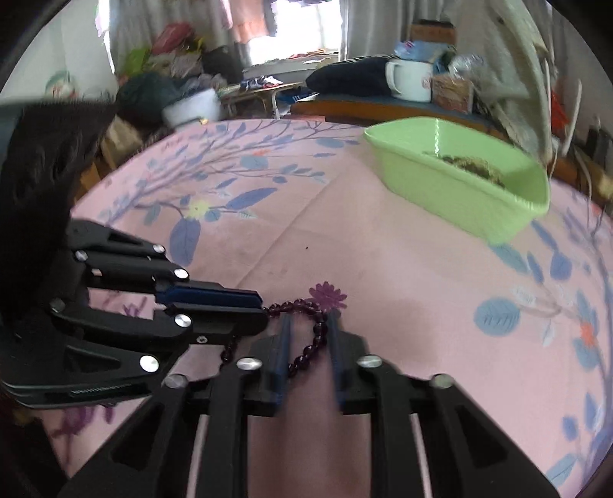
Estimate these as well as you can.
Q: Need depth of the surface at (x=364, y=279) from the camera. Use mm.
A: 144 mm
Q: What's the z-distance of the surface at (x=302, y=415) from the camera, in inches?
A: 3.8 in
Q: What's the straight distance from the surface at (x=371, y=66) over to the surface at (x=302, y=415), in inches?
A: 19.6 in
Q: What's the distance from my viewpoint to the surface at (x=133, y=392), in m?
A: 0.057 m
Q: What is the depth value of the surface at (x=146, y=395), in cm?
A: 6.3 cm
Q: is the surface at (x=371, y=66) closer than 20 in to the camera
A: yes
